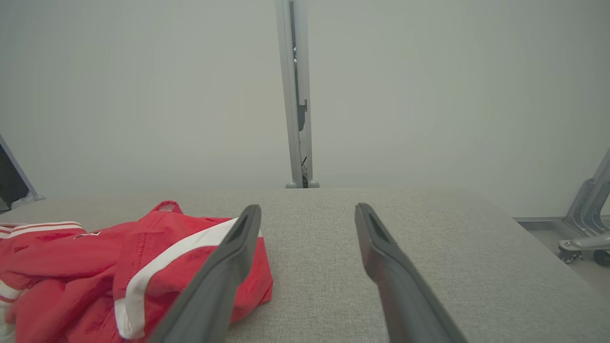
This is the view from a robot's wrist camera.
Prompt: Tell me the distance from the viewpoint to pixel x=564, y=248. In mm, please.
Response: 706

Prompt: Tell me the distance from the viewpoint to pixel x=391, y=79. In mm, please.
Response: 648

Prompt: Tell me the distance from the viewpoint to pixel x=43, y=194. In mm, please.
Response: 816

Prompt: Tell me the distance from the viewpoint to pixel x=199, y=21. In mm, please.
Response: 600

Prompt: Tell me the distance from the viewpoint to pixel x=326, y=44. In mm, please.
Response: 619

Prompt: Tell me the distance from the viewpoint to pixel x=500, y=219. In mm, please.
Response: 376

